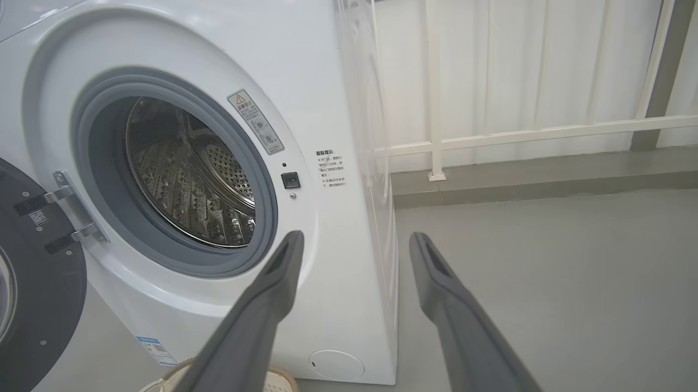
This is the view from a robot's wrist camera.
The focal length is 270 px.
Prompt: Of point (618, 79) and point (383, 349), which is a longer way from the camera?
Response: Point (618, 79).

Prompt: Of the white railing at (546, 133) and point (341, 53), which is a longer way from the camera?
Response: The white railing at (546, 133).

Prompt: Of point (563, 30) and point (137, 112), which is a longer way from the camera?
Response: Point (563, 30).

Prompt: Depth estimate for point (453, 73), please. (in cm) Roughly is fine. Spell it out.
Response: Ninety-three centimetres.

